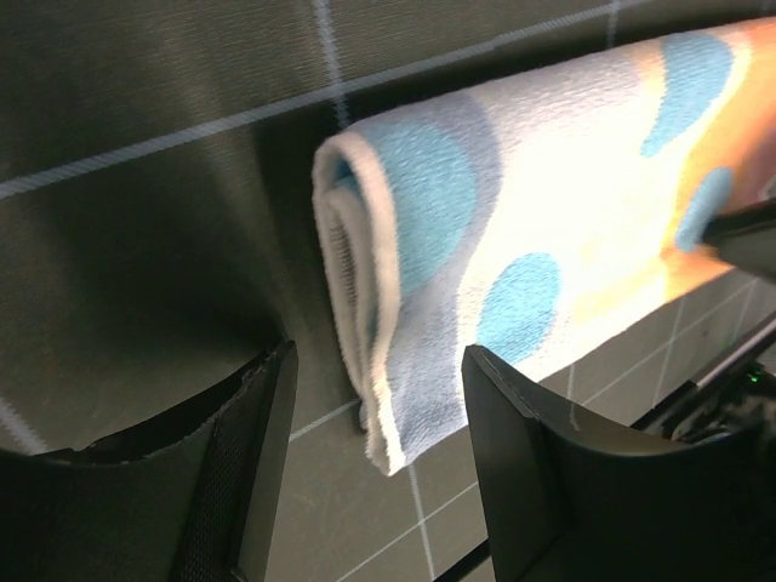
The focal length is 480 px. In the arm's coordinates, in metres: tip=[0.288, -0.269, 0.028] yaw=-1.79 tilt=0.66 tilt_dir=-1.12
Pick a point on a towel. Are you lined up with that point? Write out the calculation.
Towel: pixel (518, 215)
Going straight down, the gripper lands at: (378, 351)
Error right in the image: about 0.047 m
Error up in the image: about 0.038 m
Image right, in the arm's axes = (cos(yaw), sin(yaw)) = (cos(-1.79), sin(-1.79)) = (-0.217, -0.976)
Image up, in the arm's axes = (-sin(yaw), cos(yaw)) = (0.976, -0.217)
Move = error right * image right + error up * image up = 0.047 * (-0.217, -0.976) + 0.038 * (0.976, -0.217) = (0.027, -0.054) m
New position = tip + move = (0.288, -0.269) + (0.027, -0.054) = (0.315, -0.323) m
Length of the move = sqrt(0.027^2 + (-0.054)^2) = 0.060 m
Lined up (within 0.02 m)? 0.060 >= 0.02, so no
